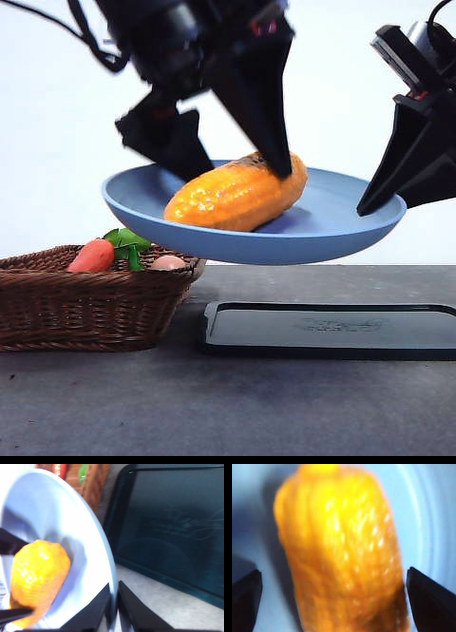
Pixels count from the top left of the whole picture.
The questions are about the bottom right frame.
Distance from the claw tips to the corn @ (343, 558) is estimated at 20 mm.
